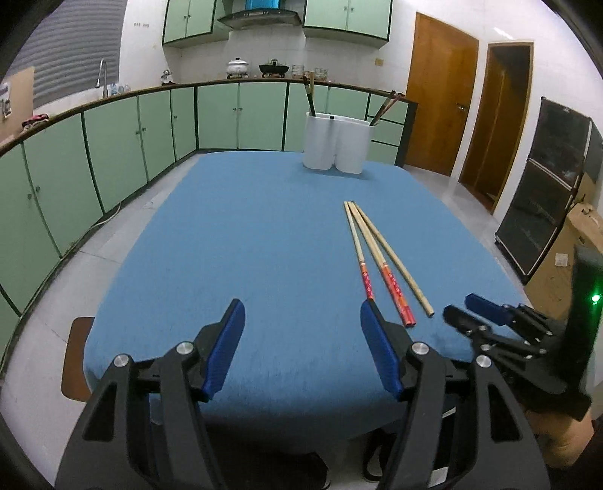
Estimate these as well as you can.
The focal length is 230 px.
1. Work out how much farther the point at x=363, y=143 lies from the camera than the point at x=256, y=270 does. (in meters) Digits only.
0.213
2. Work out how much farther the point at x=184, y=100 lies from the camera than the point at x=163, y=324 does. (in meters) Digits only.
1.450
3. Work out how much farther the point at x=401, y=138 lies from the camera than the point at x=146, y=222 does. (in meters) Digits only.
0.776
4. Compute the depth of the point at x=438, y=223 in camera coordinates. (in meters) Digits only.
0.378
